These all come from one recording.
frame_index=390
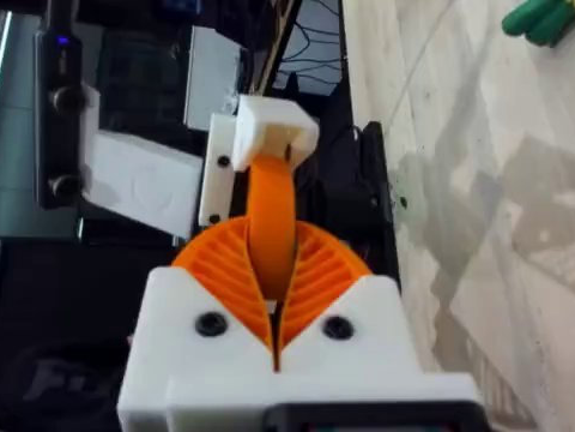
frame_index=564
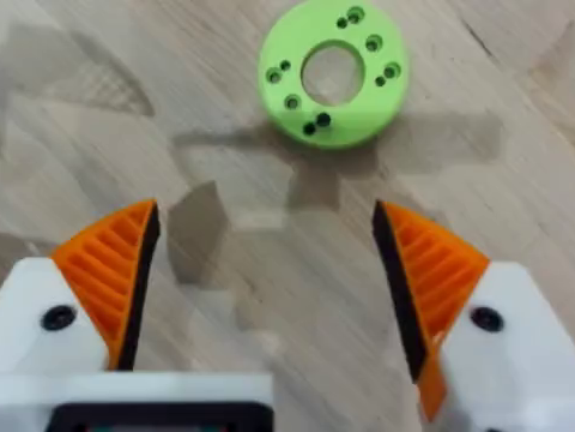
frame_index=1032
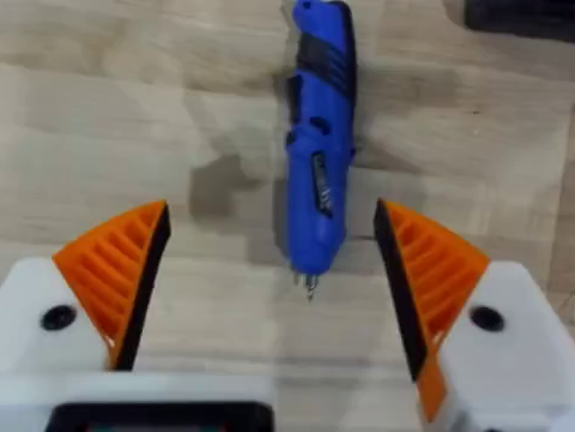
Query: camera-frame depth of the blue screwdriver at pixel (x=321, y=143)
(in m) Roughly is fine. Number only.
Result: 0.33
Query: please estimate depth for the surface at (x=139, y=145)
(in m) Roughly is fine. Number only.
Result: 0.35
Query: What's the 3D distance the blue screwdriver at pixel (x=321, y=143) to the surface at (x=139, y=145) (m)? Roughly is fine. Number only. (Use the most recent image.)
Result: 0.15
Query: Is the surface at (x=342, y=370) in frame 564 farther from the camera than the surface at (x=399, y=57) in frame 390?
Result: no
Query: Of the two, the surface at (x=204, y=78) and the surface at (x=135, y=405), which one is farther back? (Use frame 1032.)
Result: surface at (x=204, y=78)
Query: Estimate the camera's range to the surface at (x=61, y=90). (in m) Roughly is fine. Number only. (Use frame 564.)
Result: 0.28
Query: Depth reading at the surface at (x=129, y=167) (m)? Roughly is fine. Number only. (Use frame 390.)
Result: 0.31
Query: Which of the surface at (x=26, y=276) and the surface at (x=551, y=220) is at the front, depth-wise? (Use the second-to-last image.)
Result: surface at (x=26, y=276)
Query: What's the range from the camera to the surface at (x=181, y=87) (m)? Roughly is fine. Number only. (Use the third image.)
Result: 0.35
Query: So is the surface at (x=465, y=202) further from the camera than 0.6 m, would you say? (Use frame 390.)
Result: no
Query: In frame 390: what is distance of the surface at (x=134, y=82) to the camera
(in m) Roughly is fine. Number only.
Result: 2.01
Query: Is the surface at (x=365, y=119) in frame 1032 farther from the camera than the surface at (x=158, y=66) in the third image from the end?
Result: no
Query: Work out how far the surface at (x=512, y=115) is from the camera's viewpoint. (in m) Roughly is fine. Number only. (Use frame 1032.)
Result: 0.39
